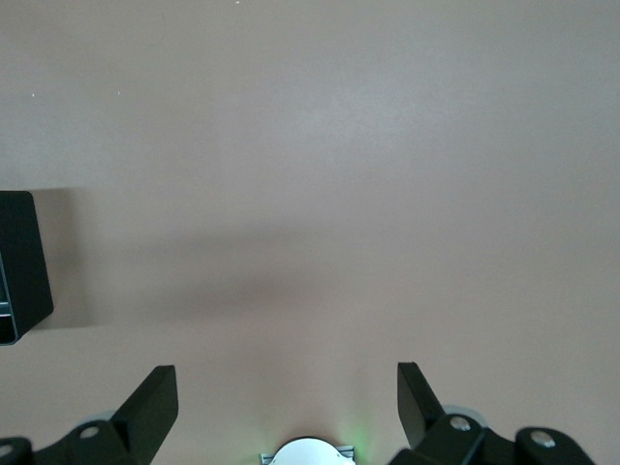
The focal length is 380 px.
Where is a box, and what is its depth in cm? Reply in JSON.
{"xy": [21, 263], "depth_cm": 58.0}
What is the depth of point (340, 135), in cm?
63.0
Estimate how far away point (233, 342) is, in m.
0.693
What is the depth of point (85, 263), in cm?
66.1
